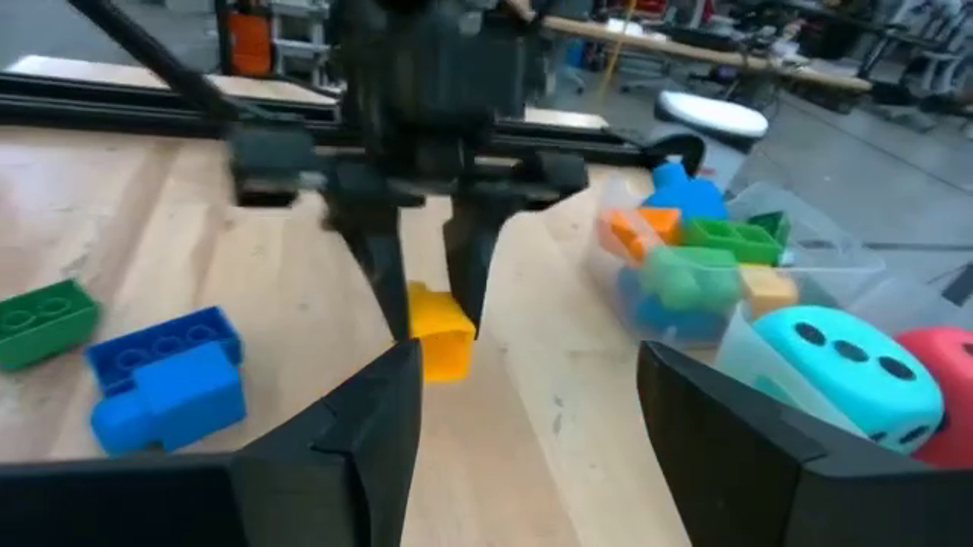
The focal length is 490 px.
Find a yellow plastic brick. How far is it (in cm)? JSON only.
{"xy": [441, 325], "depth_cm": 24.4}
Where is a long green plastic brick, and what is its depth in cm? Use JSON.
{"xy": [49, 318], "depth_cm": 25.2}
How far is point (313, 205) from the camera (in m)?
0.420
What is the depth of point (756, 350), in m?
0.262
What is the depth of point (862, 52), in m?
4.694
